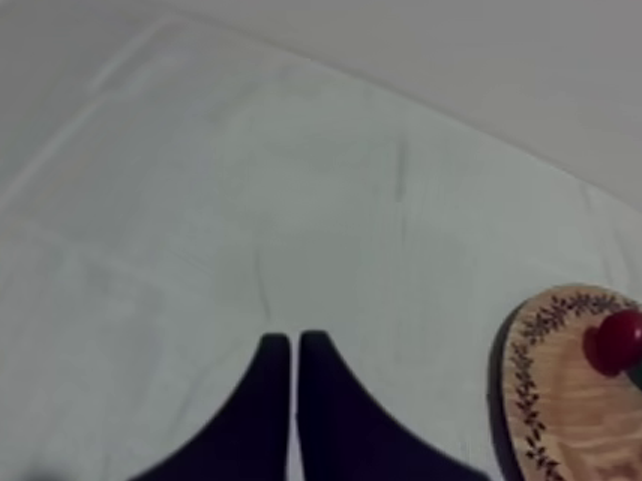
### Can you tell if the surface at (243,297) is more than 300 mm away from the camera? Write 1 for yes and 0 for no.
1

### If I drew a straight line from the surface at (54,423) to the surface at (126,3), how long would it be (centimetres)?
It's about 54.6 cm.

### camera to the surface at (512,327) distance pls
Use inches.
Its depth is about 16.4 in.

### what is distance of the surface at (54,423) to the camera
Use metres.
About 0.272 m.

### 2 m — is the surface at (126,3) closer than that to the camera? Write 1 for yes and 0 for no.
1

